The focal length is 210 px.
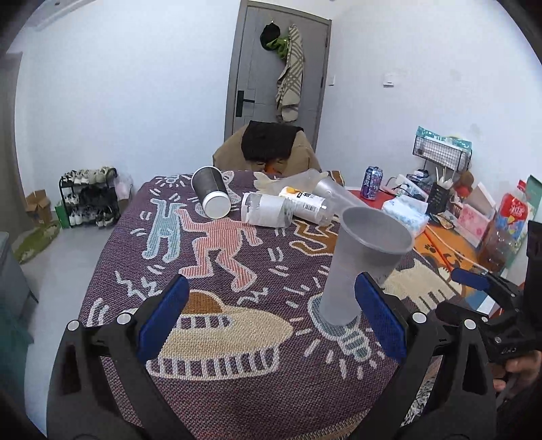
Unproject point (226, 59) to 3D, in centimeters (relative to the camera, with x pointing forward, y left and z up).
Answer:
(133.9, 36.7, 131.2)

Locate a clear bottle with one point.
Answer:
[267, 213]

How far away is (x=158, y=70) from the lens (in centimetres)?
121.3

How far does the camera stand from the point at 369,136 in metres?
1.264

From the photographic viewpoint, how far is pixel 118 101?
1206 millimetres

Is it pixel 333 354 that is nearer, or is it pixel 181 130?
pixel 333 354

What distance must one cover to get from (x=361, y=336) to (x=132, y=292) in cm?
33.1

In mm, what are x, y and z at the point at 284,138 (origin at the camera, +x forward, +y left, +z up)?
(1054, -73, 414)

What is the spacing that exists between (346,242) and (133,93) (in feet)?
6.324

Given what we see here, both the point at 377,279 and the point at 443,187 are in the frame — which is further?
the point at 443,187

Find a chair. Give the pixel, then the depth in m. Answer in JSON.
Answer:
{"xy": [230, 155], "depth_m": 1.118}

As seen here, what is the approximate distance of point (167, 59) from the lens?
1.190m

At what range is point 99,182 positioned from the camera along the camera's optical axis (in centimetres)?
127.7

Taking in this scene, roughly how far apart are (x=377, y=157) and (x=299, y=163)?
61.2cm

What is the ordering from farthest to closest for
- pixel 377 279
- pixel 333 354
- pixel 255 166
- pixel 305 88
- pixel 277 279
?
1. pixel 305 88
2. pixel 255 166
3. pixel 277 279
4. pixel 333 354
5. pixel 377 279

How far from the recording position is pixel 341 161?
1619mm

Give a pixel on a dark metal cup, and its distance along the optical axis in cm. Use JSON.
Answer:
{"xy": [212, 194], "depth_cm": 42.9}

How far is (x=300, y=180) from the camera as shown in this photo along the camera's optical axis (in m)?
0.560

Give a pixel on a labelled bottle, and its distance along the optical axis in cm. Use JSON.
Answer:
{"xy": [305, 202], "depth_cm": 46.3}

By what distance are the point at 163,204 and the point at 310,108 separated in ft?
5.696

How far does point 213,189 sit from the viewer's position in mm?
443
